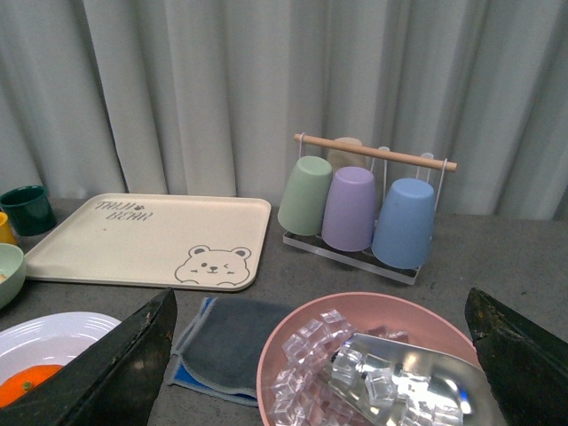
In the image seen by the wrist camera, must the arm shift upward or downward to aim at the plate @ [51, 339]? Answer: down
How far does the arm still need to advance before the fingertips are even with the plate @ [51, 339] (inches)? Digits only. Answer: 8.2
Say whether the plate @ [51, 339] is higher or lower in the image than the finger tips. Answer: lower
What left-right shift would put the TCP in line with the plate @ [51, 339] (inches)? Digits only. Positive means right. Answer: -11.2
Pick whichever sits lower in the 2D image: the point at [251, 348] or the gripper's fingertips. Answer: the point at [251, 348]
